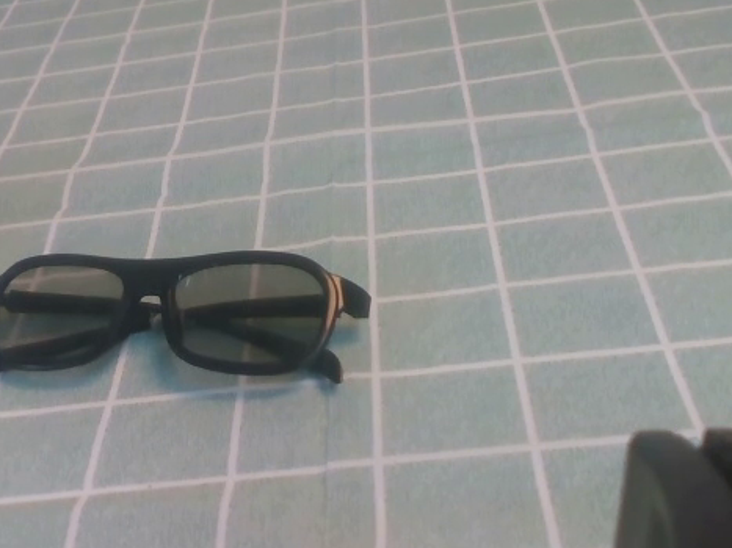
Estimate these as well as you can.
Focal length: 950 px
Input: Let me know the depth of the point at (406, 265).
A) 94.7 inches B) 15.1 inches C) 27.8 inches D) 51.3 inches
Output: B) 15.1 inches
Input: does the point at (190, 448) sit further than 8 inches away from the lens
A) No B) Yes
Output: B) Yes
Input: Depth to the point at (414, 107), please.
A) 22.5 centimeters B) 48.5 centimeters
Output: B) 48.5 centimeters
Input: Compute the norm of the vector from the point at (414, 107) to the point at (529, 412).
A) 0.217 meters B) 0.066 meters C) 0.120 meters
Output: A) 0.217 meters
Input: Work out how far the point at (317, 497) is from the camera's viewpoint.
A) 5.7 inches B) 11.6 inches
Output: B) 11.6 inches
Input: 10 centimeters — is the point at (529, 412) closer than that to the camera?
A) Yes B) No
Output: B) No
